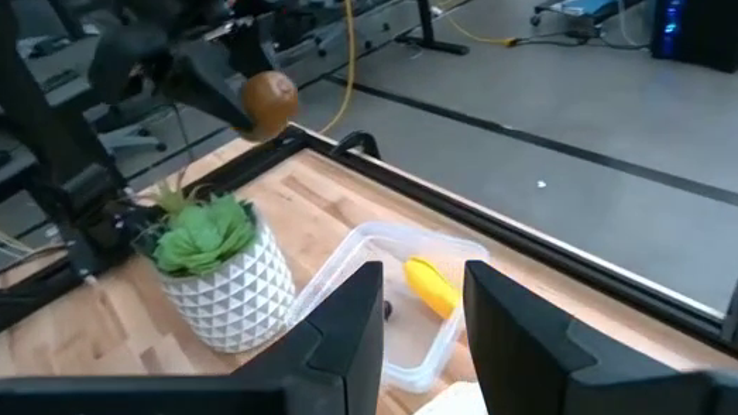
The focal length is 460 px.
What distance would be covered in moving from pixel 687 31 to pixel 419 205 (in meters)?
2.591

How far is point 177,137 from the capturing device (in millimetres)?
3227

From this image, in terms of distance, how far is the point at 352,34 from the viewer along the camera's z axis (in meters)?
3.751

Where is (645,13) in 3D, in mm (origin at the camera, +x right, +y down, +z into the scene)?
(1704, -1197, 2718)

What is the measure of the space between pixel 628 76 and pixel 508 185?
117.2 cm

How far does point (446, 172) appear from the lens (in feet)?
7.246

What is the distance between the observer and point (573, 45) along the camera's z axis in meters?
2.978

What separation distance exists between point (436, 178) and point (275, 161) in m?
1.421

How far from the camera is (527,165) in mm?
2106

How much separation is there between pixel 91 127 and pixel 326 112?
6.650ft

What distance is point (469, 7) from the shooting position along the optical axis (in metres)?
4.017

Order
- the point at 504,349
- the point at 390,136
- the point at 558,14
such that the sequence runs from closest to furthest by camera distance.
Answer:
the point at 504,349, the point at 390,136, the point at 558,14

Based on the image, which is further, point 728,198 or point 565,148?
point 565,148

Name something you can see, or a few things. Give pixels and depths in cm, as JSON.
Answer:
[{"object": "tupperware", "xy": [350, 257], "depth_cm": 54.2}, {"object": "fruit", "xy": [267, 99], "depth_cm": 40.2}]

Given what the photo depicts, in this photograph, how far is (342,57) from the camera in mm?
3719

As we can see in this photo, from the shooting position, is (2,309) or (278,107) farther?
(2,309)

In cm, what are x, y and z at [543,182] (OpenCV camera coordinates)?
(77.2, -11.0, 198.8)

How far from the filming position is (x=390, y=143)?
2.544 m
